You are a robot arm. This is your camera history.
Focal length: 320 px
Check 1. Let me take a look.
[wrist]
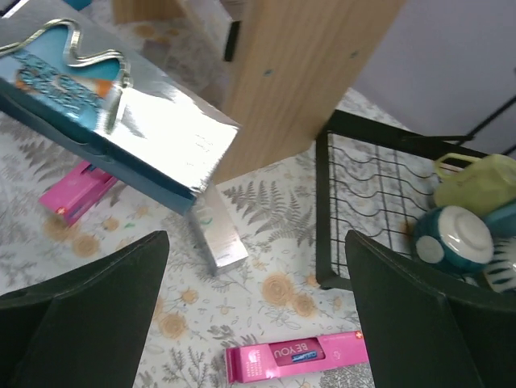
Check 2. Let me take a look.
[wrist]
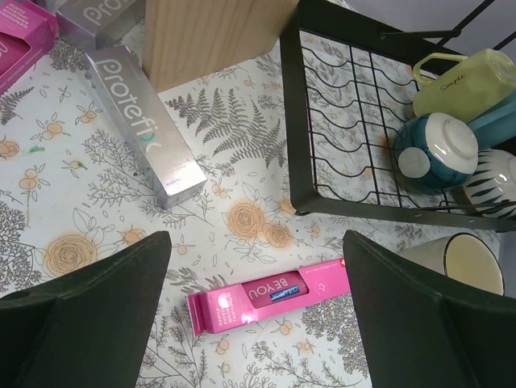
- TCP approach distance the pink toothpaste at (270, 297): 4.1 centimetres.
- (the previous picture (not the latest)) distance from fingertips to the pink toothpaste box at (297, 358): 27.8 centimetres.
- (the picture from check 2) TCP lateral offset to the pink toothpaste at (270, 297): 1.3 centimetres to the right.
